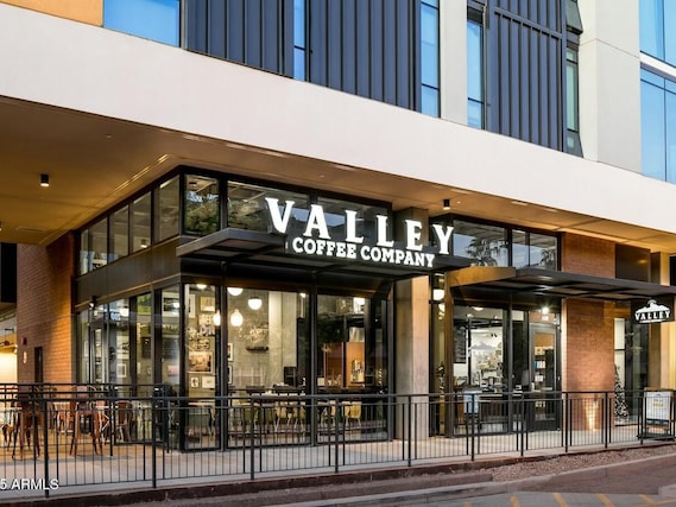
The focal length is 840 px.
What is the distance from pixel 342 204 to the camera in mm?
16626

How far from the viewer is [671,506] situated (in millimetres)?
11599

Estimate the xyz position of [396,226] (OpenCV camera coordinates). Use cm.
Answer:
(125, -58, 1790)

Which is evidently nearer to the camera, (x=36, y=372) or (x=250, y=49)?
(x=250, y=49)

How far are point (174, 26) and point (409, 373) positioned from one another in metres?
8.38

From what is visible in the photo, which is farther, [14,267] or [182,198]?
[14,267]

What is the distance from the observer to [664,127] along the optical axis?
70.2 feet

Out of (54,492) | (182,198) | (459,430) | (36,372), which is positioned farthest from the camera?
(36,372)

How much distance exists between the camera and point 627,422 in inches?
699

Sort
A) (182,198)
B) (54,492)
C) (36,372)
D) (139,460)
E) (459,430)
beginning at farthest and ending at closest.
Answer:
(36,372) → (459,430) → (182,198) → (139,460) → (54,492)

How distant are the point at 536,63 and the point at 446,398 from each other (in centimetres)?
763

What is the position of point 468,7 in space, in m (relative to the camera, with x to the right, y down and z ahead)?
(2.74, -5.15, 17.49)

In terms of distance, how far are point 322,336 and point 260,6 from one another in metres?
6.33

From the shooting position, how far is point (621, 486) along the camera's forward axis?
13.5m

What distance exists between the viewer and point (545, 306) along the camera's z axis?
66.9ft

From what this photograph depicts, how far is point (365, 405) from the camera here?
13.5 metres

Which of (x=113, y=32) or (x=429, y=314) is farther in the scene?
(x=429, y=314)

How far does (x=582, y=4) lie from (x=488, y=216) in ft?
19.0

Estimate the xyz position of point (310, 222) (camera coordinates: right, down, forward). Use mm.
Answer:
(-451, -511, 13870)

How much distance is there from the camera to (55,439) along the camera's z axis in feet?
37.0

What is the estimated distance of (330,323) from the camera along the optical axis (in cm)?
1658

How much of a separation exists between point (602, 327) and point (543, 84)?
693 cm

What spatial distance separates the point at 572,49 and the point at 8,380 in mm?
28622
